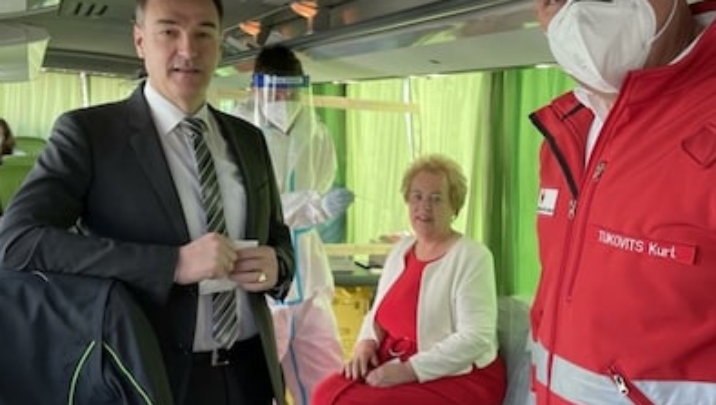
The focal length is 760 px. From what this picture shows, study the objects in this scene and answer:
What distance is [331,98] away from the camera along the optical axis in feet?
12.5

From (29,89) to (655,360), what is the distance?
10.9 metres

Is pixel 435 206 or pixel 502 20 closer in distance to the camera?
pixel 502 20

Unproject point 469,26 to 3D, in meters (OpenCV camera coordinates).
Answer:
(0.32, -0.50, 2.16)

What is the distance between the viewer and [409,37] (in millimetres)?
2501

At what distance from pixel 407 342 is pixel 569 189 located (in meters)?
1.76

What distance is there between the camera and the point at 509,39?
2196mm

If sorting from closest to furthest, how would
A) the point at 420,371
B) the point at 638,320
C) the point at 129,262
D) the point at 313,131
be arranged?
the point at 638,320 → the point at 129,262 → the point at 420,371 → the point at 313,131

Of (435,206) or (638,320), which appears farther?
(435,206)

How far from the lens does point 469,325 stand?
275 centimetres

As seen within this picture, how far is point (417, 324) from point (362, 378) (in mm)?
288

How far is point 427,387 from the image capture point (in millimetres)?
2693

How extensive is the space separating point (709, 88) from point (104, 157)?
4.05 ft

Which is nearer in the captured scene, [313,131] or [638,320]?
[638,320]

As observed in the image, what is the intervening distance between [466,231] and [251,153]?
90.5 inches

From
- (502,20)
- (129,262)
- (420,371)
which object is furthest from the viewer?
(420,371)

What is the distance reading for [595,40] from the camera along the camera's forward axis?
1.14 meters

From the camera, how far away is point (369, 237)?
5.87 meters

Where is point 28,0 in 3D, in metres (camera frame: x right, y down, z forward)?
(-1.03, -0.63, 2.51)

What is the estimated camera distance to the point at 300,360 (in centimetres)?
344

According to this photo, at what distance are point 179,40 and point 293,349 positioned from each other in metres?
1.97

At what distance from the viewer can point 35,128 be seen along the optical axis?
35.0 feet

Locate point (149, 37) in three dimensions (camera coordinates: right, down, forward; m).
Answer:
(-0.47, -0.38, 1.80)
